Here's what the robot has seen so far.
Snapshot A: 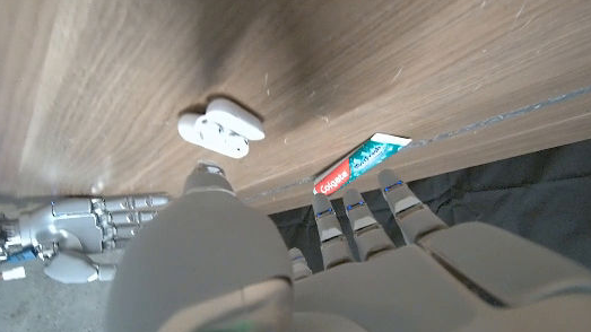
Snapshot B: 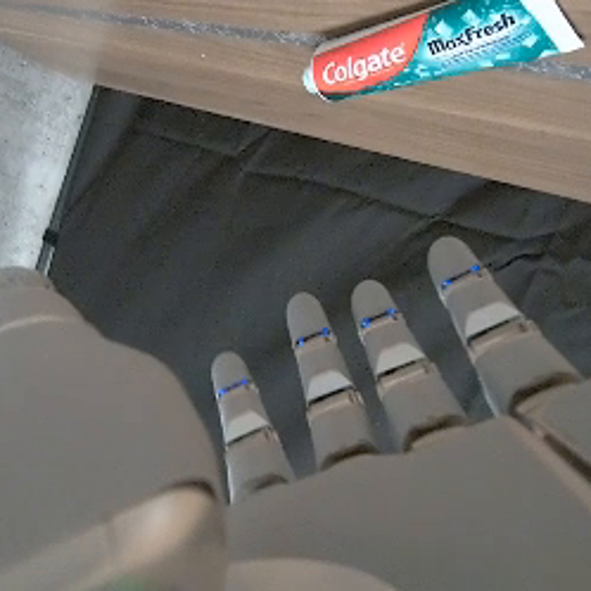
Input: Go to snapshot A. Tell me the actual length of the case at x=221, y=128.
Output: Lengthwise, the case at x=221, y=128 comes in at around 6.7 centimetres.
